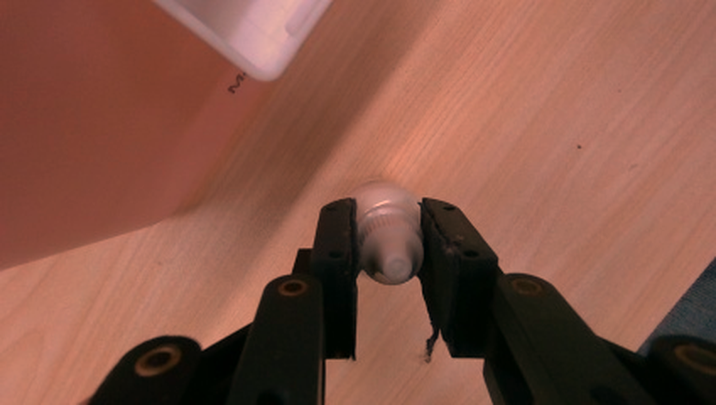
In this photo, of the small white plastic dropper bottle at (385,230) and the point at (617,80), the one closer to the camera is the small white plastic dropper bottle at (385,230).
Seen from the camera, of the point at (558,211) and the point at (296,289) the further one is the point at (558,211).
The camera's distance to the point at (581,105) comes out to sixteen centimetres.
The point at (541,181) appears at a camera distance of seventeen centimetres.
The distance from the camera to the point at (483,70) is sixteen centimetres.
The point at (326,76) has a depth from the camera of sixteen centimetres.
